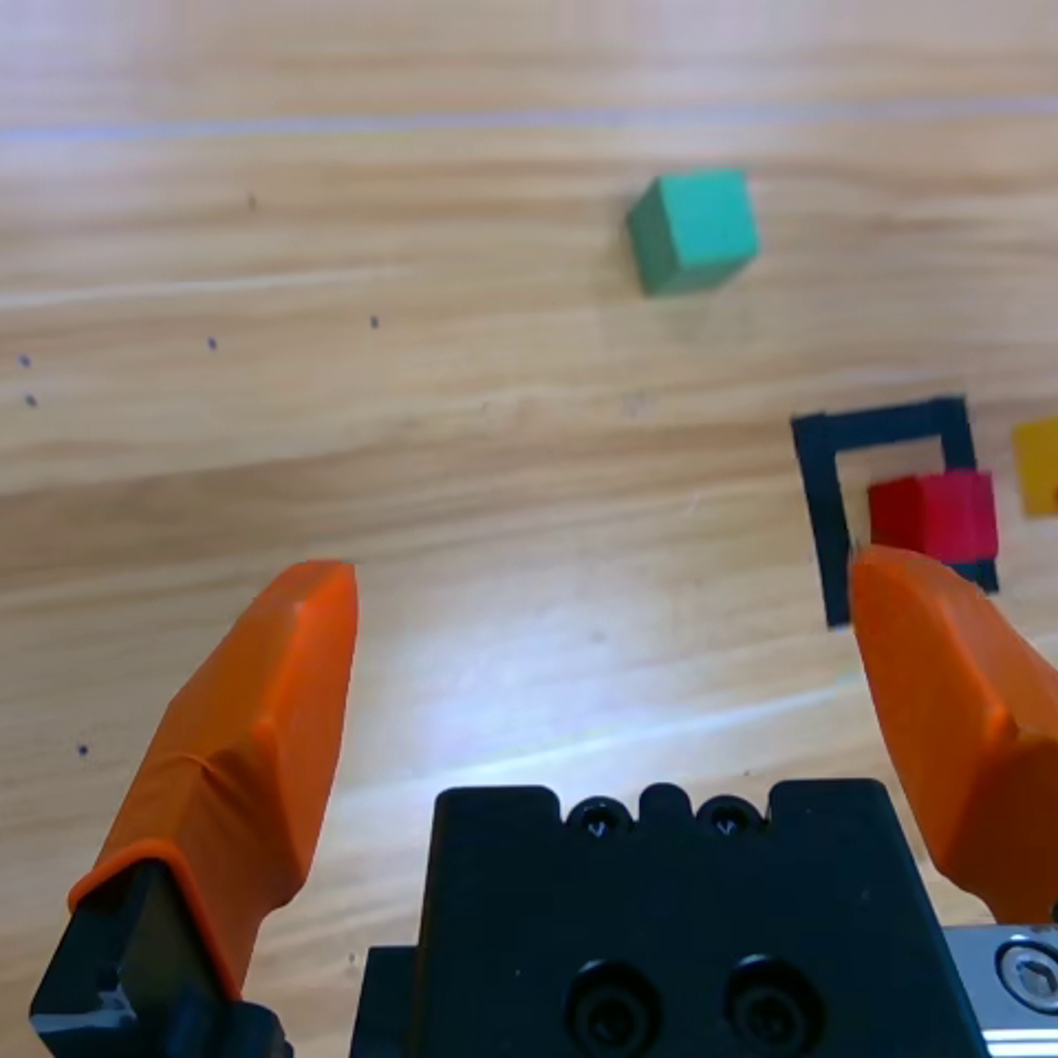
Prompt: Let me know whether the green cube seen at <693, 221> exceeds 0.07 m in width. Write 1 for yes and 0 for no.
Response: 0

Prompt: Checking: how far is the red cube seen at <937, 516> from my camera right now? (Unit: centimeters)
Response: The camera is 38.9 cm from the red cube seen at <937, 516>.

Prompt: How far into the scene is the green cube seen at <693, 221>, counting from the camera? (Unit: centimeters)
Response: The depth is 36.9 cm.

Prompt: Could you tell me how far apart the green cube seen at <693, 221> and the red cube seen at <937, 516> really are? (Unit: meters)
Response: The distance is about 0.170 m.

